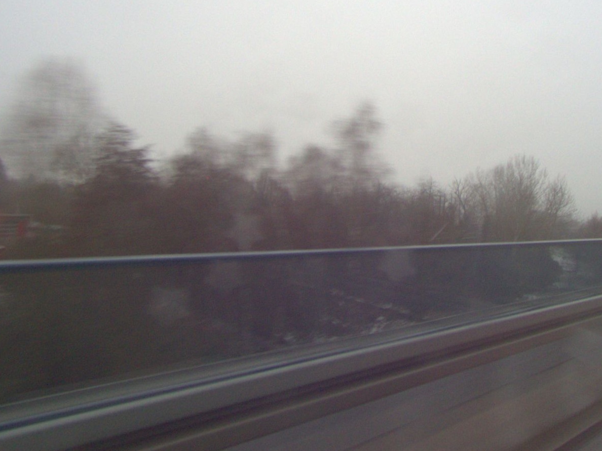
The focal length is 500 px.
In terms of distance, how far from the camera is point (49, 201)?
876 inches

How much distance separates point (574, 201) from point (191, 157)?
210 feet

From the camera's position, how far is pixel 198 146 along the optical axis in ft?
115

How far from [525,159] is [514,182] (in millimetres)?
3896

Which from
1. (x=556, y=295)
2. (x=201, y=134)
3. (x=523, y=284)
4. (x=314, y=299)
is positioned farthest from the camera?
(x=201, y=134)

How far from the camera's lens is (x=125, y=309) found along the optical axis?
73.0 feet

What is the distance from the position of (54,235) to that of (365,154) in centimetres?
1468

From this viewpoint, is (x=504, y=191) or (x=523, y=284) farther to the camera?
(x=504, y=191)

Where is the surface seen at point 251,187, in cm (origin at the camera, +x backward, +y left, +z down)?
(-2623, 251, -192)

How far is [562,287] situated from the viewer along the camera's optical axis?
6.81 meters

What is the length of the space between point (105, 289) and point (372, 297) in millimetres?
13963

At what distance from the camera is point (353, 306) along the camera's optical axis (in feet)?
82.1

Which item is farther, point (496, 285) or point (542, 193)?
point (542, 193)

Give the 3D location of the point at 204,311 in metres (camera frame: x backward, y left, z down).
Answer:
(-28.63, 5.34, 4.61)

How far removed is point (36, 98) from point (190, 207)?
32.0 feet

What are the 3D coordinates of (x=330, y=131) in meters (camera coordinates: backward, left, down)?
(-23.95, -1.42, -4.31)

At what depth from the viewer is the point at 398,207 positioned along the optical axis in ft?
76.9

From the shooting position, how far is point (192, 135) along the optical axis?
34.8 metres

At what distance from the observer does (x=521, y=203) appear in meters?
65.1

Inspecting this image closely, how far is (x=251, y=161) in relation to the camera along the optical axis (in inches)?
1040

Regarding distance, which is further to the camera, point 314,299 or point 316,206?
point 314,299

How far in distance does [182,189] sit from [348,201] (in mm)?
12546

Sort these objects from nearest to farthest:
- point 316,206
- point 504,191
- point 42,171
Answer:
point 42,171 < point 316,206 < point 504,191
